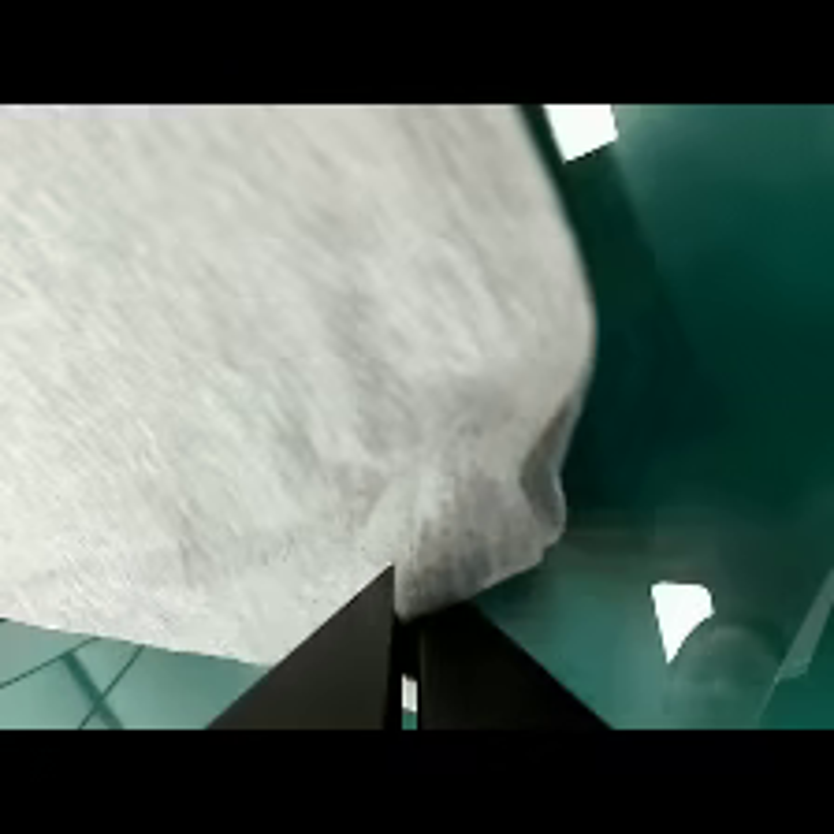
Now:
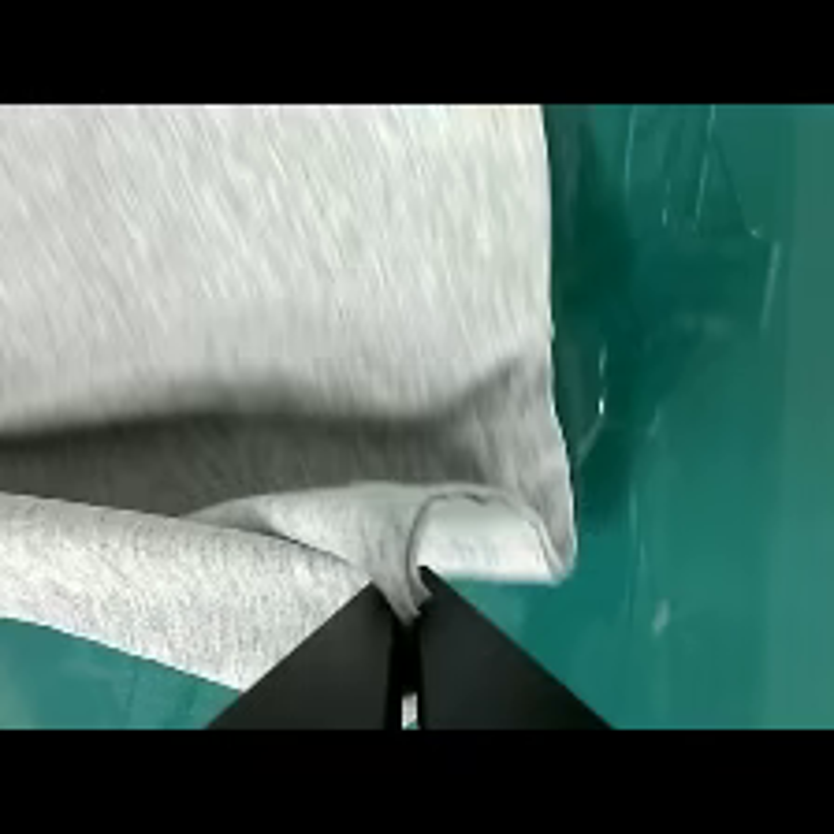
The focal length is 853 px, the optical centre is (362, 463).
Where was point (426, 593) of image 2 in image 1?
on the gripper
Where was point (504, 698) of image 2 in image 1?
on the gripper
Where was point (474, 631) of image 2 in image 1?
on the gripper
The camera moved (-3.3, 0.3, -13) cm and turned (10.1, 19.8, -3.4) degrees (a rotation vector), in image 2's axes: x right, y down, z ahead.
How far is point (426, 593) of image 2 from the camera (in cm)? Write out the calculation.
Match in image 1: it moves with the camera, so can't triangulate
Depth by eye ≈ 15.2 cm
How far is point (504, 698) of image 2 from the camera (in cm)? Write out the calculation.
Match in image 1: it moves with the camera, so can't triangulate
Depth by eye ≈ 11.3 cm
